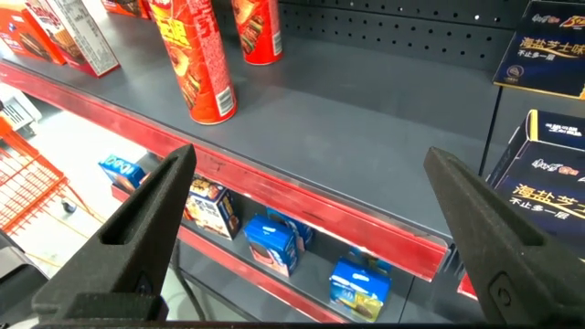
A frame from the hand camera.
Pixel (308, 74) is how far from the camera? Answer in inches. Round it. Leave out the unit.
18
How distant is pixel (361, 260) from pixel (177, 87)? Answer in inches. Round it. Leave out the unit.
17
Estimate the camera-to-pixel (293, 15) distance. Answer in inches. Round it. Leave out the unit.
20
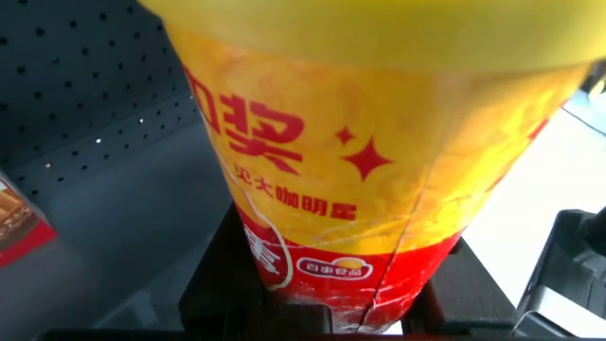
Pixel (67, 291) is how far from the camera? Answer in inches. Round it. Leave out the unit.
11
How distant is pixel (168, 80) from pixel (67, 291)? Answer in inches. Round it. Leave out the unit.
9
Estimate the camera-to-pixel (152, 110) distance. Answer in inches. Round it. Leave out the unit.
14
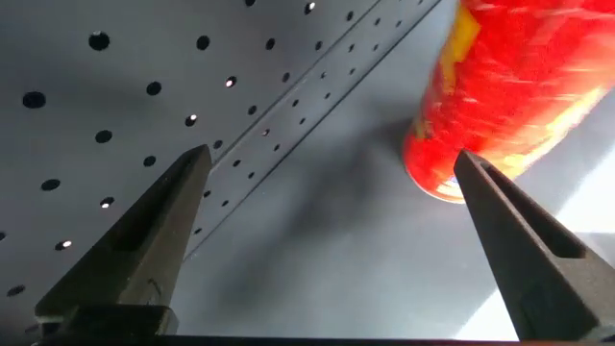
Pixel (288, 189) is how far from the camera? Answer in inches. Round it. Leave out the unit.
8
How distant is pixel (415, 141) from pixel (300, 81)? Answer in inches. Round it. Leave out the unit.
3
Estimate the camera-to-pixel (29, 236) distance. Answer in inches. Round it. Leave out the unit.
4
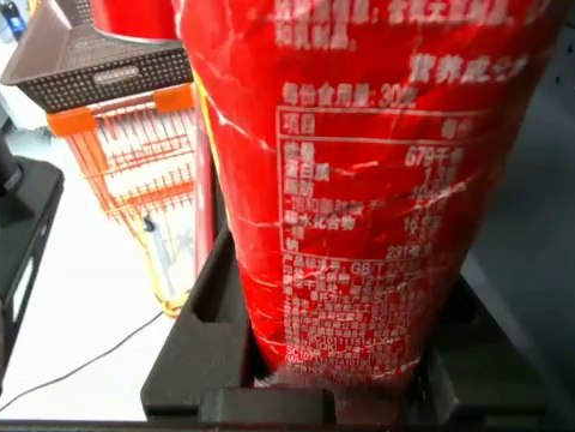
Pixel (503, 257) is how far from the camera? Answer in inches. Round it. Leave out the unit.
9
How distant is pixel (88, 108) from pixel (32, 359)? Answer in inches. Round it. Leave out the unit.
36
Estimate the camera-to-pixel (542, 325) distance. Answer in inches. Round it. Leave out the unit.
8
